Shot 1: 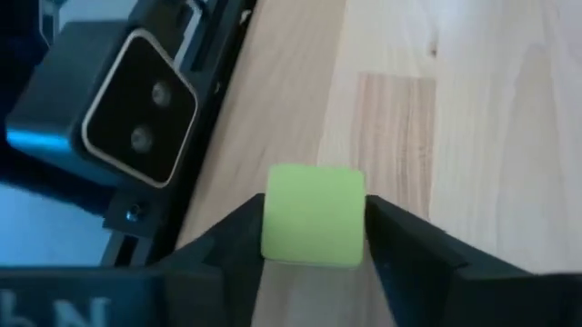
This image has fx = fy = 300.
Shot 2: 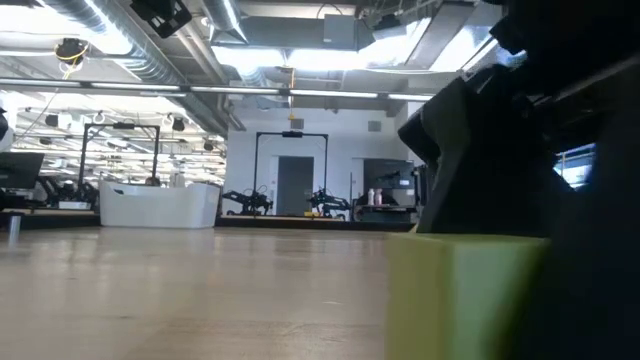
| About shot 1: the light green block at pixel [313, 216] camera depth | 3 inches |
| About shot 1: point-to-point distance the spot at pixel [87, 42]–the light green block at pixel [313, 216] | 3 inches |
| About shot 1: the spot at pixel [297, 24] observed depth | 6 inches |
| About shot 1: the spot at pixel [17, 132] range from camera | 3 inches |
